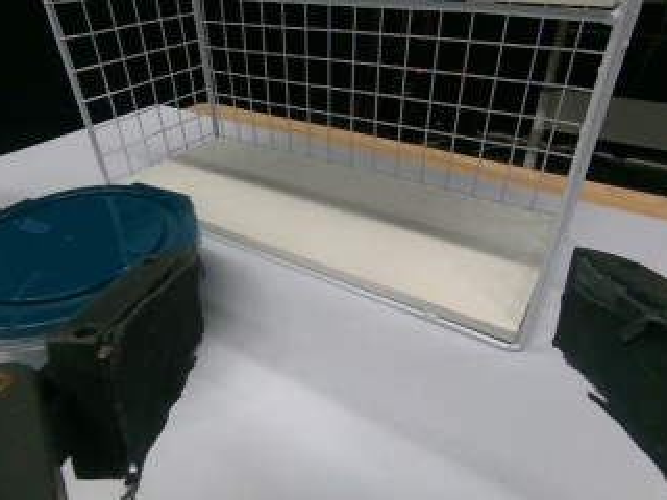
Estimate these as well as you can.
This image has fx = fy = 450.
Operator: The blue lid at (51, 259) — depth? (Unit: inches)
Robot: approx. 9.8 in
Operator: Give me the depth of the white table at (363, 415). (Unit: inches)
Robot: approx. 9.6 in
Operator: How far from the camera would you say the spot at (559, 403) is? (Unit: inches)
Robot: approx. 9.8 in
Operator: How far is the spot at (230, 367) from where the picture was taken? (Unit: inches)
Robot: approx. 10.7 in
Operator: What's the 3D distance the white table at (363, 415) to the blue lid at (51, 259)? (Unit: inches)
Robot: approx. 7.5 in
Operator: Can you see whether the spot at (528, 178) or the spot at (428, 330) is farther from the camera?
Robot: the spot at (528, 178)
